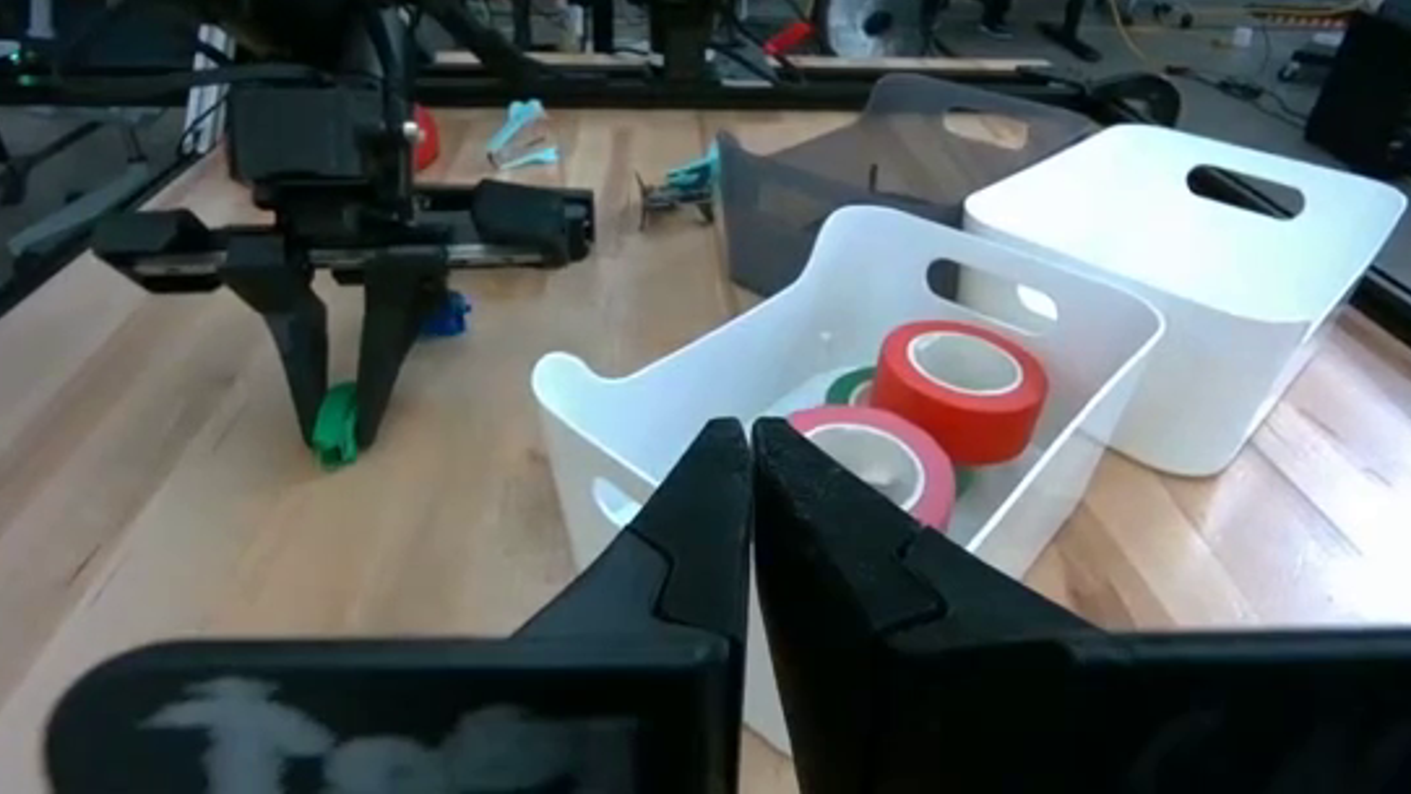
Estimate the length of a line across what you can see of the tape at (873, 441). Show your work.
Physical size ≈ 5.0 cm
Opposite edges: (823, 406), (954, 500)
Size in the image = sqrt((954 - 823)^2 + (500 - 406)^2) = 161 px
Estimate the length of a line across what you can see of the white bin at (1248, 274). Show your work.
Physical size ≈ 14.5 cm
Opposite edges: (1026, 169), (1308, 353)
Size in the image = sqrt((1308 - 1026)^2 + (353 - 169)^2) = 337 px
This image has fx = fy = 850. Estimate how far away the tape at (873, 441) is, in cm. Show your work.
Depth = focal length * physical size / size in the image = 850 * 5.0 / 161 = 26.4 cm
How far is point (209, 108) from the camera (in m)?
0.643
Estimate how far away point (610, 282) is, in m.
0.475
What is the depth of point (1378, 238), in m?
0.390
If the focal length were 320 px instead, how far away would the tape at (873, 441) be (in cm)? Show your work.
Depth = focal length * physical size / size in the image = 320 * 5.0 / 161 = 9.9 cm
